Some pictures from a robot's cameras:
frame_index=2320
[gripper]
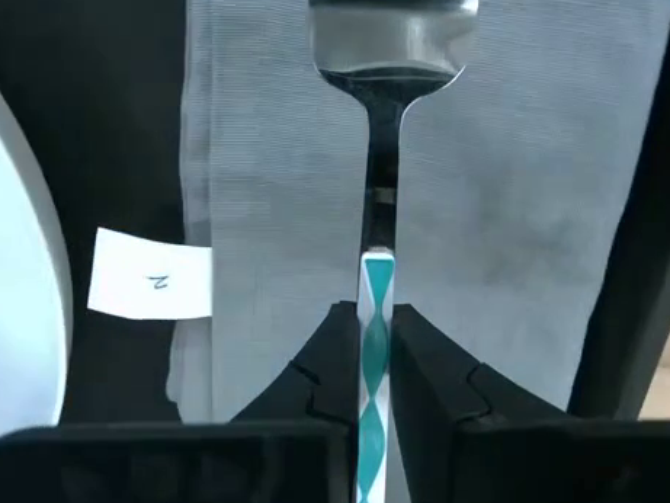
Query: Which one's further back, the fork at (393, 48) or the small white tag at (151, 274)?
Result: the small white tag
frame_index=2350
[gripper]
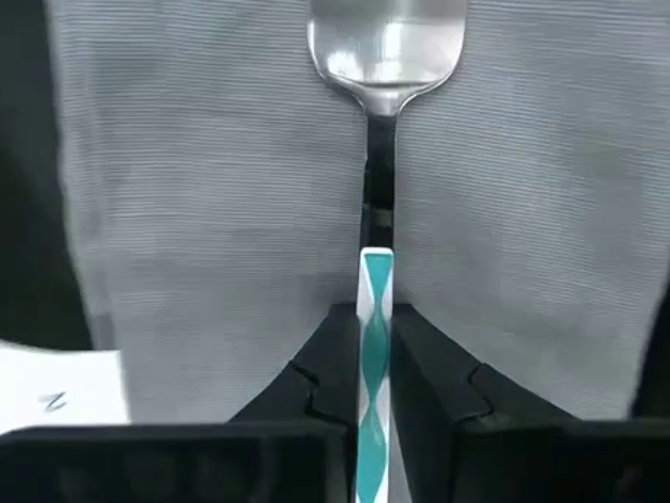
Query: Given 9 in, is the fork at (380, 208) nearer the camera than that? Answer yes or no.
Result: yes
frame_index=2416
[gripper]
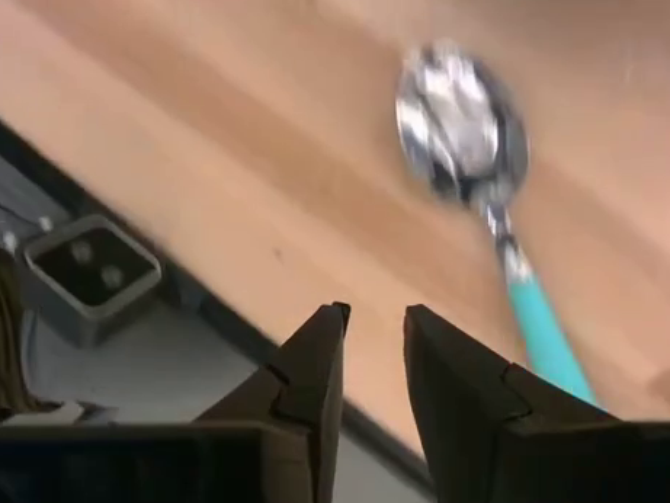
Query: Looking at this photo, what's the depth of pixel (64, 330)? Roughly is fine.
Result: about 8 in
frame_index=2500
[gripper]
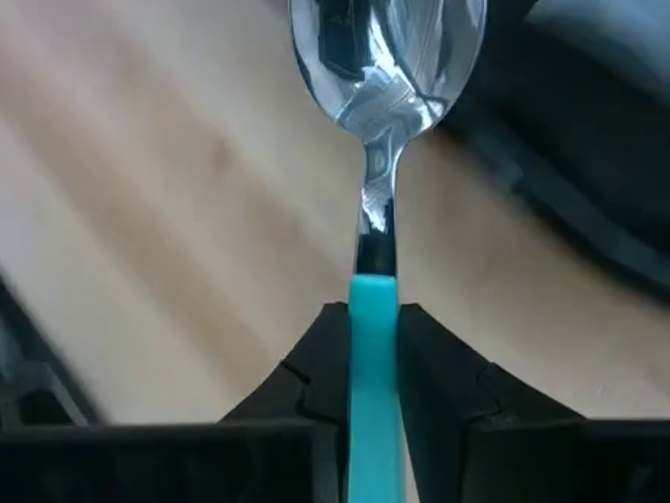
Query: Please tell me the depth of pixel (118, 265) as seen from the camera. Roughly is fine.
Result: about 8 in
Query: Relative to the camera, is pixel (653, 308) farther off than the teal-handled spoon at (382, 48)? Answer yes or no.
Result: yes
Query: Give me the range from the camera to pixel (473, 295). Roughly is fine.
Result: about 6 in
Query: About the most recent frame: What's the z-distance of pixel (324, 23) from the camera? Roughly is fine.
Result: about 4 in
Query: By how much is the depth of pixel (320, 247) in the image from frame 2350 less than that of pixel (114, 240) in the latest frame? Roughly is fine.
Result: 4 in
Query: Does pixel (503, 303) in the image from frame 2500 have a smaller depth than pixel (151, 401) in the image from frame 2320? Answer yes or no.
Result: yes
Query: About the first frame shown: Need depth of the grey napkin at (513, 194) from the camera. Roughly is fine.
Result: about 5 in
